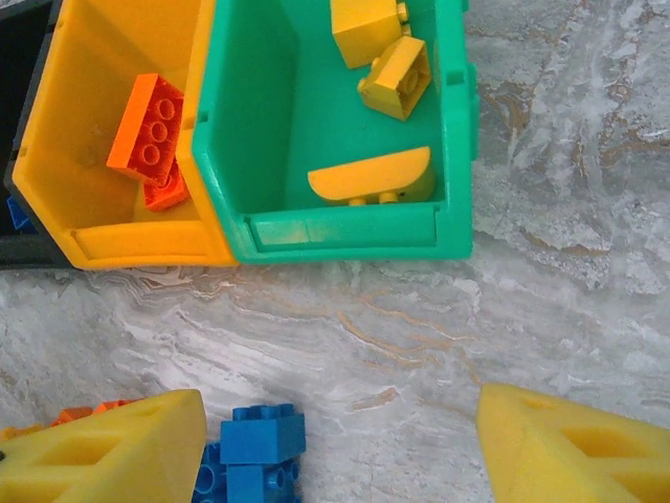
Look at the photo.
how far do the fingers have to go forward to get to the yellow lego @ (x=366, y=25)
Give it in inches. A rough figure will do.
Roughly 8 in.
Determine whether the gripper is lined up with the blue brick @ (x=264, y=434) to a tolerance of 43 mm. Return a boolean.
False
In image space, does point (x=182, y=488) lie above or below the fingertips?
In the image, point (x=182, y=488) is below the fingertips.
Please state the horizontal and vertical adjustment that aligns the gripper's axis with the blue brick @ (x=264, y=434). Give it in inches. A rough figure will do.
To center the blue brick @ (x=264, y=434) on the tool axis, the gripper moves 1 in to the left and 3 in down.
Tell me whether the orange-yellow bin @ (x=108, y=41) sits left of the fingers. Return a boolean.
True
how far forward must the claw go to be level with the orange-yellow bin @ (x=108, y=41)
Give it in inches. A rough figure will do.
Around 9 in forward.
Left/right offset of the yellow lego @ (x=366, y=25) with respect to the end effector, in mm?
I'd say 17 mm to the right.
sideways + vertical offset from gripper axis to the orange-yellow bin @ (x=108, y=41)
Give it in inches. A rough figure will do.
It's 6 in to the left and 3 in up.
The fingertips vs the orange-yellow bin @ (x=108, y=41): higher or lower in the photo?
In the photo, the fingertips appear lower than the orange-yellow bin @ (x=108, y=41).
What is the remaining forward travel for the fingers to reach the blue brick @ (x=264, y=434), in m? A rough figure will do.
About 0.07 m.
